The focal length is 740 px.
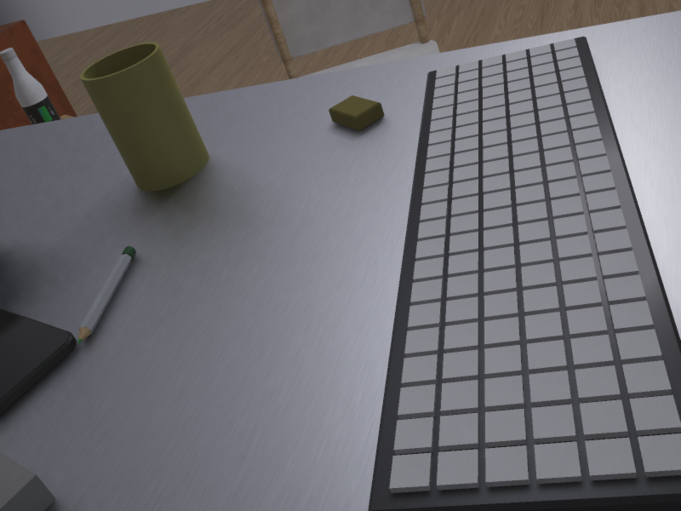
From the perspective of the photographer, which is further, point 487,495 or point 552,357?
point 552,357

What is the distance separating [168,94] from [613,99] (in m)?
0.34

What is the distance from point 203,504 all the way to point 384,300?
14.8 centimetres

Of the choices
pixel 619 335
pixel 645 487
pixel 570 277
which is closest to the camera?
pixel 645 487

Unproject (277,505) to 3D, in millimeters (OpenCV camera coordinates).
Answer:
(-28, 109, 325)

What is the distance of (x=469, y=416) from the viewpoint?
1.020ft

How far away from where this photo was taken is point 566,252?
14.89 inches

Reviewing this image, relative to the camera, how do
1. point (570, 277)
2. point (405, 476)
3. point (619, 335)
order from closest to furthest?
point (405, 476) → point (619, 335) → point (570, 277)

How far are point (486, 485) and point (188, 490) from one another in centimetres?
14.4

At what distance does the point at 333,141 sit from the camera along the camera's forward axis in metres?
0.61

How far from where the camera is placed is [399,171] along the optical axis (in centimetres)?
53.5

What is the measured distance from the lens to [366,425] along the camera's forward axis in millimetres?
347

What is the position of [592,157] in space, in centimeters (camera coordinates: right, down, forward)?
(15.1, -5.8, 44.4)

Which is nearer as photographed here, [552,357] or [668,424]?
[668,424]

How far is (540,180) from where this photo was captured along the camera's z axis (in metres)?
0.44

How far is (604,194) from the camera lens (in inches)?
16.07

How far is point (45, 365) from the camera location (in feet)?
1.51

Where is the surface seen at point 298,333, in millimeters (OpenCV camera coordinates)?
(-24, 44, 419)

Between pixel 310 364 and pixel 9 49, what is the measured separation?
1428 millimetres

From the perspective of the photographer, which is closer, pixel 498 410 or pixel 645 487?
pixel 645 487

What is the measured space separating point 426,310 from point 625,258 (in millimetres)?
99

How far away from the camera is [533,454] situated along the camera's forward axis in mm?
290

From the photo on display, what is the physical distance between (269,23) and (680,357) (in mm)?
1865
